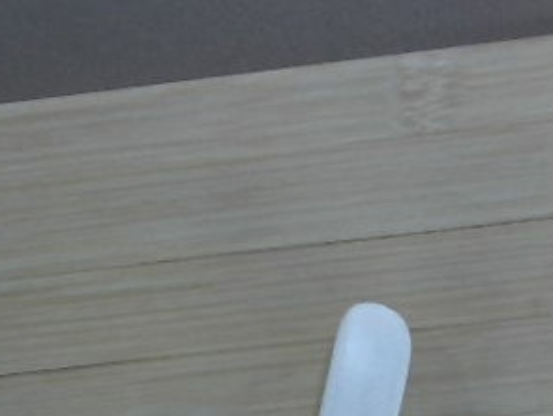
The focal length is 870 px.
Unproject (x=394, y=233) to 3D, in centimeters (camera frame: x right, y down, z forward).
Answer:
(2.8, 0.6, 20.7)

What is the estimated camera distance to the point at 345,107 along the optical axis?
0.208 m

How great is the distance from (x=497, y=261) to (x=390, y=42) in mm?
61

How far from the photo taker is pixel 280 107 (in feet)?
0.681

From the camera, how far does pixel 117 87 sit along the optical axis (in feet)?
0.720

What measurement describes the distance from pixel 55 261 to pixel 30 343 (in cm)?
2.1

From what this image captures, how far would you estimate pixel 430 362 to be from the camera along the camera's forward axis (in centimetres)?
20.6

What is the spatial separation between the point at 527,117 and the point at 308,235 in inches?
2.31

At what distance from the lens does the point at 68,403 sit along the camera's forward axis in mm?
204

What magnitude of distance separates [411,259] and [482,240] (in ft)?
0.057

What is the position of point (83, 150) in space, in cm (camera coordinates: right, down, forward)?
(-4.6, -1.4, 20.7)

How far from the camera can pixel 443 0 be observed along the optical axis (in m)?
0.221

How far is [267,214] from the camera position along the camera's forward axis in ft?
0.678

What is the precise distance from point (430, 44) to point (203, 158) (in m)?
0.064

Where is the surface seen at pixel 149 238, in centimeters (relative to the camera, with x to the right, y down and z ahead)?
(-3.0, 0.7, 20.6)

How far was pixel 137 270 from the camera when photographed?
0.675 ft

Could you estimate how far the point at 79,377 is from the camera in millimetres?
204
